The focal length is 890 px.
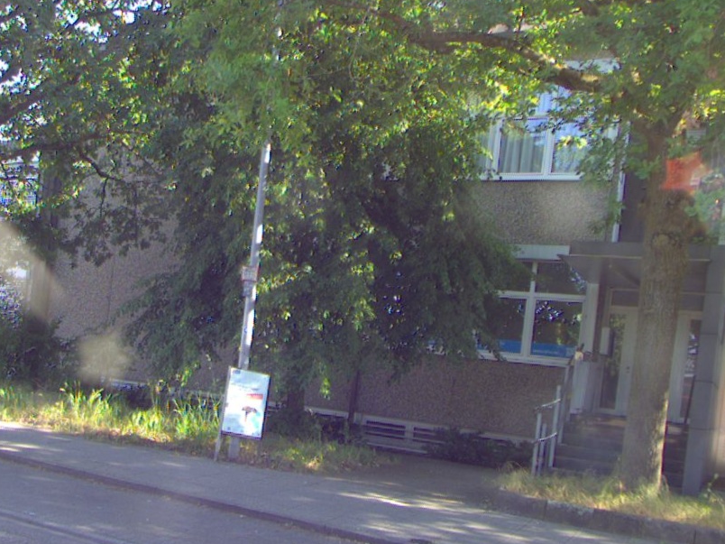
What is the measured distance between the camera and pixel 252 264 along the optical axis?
12203mm

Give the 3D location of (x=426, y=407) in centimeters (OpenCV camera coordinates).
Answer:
(137, 292, 2023)

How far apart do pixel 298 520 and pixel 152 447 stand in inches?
168

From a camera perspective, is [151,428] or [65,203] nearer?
[151,428]

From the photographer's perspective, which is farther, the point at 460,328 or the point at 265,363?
the point at 460,328

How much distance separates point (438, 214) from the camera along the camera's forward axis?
15343 millimetres

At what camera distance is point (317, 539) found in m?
8.19

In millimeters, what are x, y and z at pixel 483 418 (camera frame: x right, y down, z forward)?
(2567, 3053, 19733)

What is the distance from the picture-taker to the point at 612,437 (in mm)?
16683

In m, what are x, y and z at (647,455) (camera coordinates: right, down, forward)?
(3.28, 2.08, 10.96)

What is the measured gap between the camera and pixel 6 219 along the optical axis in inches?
819

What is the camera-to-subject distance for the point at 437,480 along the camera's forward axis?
13347 mm

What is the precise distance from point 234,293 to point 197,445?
2.71m

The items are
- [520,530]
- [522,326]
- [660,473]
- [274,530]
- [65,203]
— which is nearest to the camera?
[274,530]

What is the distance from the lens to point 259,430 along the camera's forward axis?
12.1 metres

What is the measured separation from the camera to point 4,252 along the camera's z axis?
72.4 feet

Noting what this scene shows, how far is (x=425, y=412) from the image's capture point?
66.4ft

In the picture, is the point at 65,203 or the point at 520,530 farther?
the point at 65,203

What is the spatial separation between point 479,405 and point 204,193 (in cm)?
839

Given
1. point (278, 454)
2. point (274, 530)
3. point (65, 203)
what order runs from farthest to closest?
point (65, 203) → point (278, 454) → point (274, 530)

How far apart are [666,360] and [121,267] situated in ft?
53.2

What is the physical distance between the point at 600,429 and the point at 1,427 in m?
10.5

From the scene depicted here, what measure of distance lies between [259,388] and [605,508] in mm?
4583
